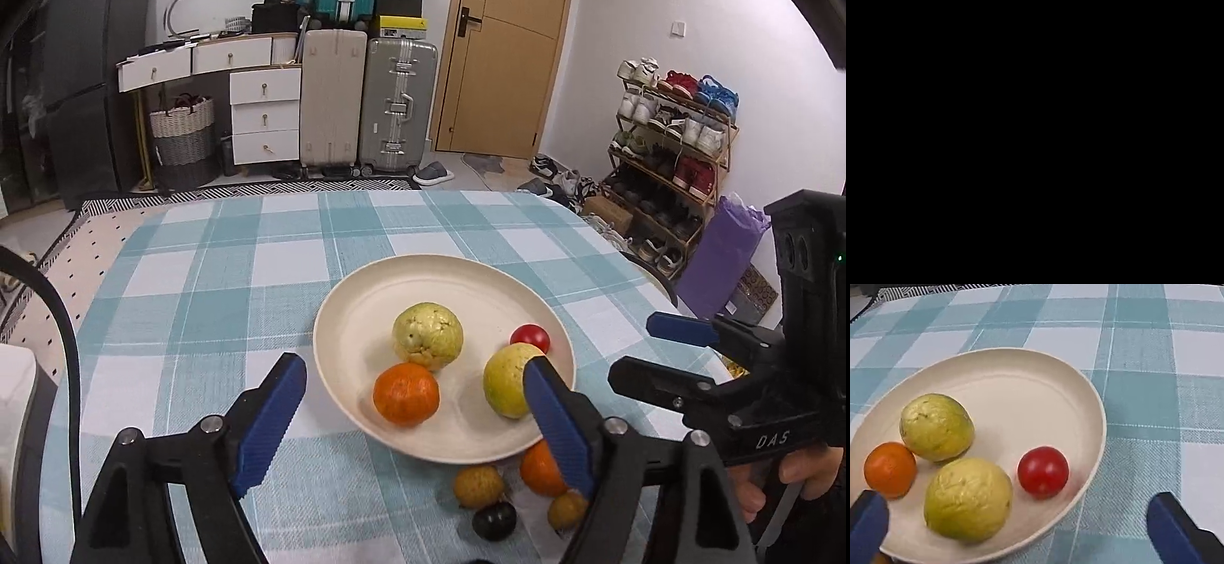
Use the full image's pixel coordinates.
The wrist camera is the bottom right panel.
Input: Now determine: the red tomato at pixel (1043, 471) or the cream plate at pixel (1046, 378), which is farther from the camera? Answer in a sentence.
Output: Of the red tomato at pixel (1043, 471) and the cream plate at pixel (1046, 378), the one with the larger depth is the cream plate.
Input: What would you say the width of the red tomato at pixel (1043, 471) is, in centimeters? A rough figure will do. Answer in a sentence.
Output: To fit around the red tomato at pixel (1043, 471), the fingers should spread 3 cm.
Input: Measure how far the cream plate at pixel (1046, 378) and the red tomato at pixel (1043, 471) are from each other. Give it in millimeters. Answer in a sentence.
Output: The straight-line distance between the cream plate at pixel (1046, 378) and the red tomato at pixel (1043, 471) is 106 mm.
